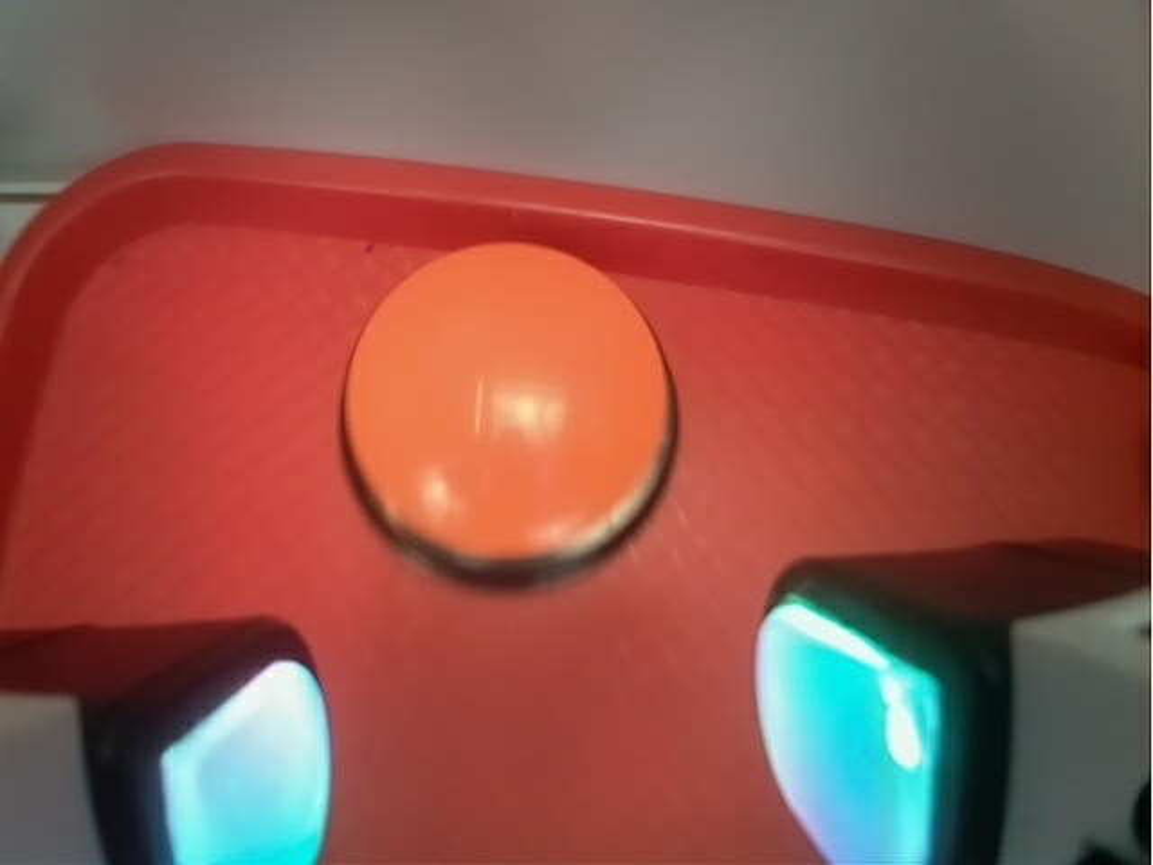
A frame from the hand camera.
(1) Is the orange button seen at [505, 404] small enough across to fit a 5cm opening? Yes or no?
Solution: no
